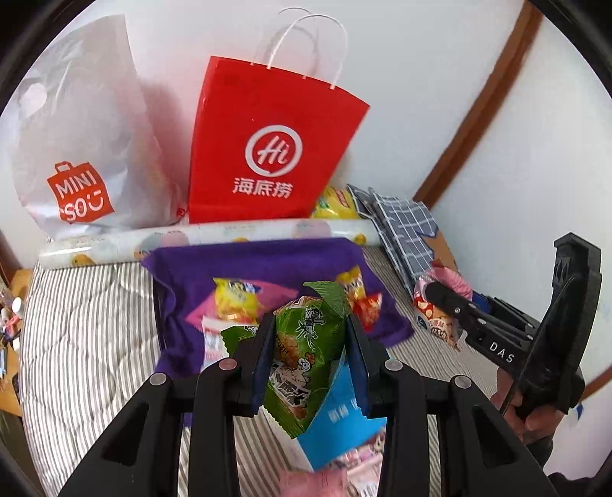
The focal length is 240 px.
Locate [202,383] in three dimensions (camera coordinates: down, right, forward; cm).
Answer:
(3.9, -3.4, 6.2)

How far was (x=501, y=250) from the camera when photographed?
0.514 metres

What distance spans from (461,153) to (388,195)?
0.285m

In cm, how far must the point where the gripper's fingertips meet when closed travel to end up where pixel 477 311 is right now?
13.0

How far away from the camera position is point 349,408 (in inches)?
7.76

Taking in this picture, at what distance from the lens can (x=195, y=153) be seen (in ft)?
0.878

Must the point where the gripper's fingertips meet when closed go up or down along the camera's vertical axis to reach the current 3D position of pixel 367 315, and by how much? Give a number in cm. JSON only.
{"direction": "down", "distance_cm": 4.1}

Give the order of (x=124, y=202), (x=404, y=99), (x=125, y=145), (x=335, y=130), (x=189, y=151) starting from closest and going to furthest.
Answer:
1. (x=125, y=145)
2. (x=124, y=202)
3. (x=335, y=130)
4. (x=189, y=151)
5. (x=404, y=99)

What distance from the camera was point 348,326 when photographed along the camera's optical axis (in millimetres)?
108

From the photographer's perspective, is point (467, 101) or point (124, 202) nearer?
point (124, 202)

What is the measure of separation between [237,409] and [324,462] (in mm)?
164

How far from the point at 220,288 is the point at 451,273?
23.4 centimetres

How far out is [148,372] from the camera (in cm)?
19.3

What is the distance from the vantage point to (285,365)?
102 millimetres

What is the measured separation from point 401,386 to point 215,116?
31.6 centimetres

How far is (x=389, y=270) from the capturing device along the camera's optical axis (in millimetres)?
492

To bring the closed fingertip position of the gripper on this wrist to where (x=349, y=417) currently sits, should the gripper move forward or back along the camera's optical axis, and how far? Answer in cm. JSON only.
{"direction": "forward", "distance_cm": 6.0}

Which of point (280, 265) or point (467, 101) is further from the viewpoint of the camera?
point (467, 101)

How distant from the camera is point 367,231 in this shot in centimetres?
48.9

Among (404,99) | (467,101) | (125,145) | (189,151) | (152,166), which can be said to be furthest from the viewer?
(467,101)

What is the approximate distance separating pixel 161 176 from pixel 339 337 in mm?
328

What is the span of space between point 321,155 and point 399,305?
0.305m

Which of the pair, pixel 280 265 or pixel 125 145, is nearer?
pixel 125 145

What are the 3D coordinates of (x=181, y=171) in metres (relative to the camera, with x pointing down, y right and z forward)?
(-0.162, -0.234, 0.361)

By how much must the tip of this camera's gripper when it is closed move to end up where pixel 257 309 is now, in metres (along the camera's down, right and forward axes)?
(0.016, -0.055, 0.107)

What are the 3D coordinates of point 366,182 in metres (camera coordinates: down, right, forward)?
(-0.211, 0.150, 0.602)

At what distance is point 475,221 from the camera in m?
0.585
